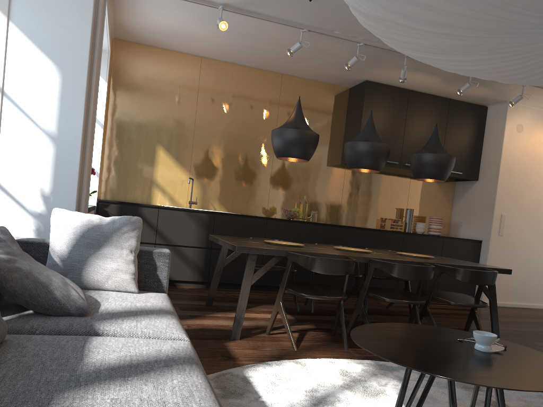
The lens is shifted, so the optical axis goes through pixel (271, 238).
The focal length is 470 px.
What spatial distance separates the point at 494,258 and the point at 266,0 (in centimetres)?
455

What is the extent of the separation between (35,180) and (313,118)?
13.9 ft

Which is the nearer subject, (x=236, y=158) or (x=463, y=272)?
(x=463, y=272)

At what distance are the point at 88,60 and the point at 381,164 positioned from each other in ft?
8.06

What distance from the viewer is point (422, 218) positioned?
7034mm

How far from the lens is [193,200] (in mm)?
5969

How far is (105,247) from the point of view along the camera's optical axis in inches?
97.5

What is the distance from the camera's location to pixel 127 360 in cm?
143

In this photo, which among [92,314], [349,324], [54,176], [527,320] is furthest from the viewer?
[527,320]

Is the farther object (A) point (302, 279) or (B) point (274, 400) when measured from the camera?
(A) point (302, 279)

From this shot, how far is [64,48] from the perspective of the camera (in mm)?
2829

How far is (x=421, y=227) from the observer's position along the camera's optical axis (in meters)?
6.76

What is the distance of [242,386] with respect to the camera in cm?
248

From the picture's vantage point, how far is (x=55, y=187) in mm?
2879

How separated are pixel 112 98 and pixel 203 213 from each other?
180cm

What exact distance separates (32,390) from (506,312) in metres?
6.11

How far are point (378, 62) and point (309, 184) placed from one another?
181 centimetres

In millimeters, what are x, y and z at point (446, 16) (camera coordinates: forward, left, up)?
(1162, -433, 552)

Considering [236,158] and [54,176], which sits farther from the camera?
[236,158]

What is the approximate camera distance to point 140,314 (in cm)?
204

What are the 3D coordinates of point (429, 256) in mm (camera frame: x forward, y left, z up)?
(4532, -1525, -169)

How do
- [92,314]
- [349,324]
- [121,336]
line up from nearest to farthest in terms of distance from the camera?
[121,336], [92,314], [349,324]

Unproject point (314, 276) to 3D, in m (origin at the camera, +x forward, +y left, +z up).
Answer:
(4.75, -0.43, -0.38)
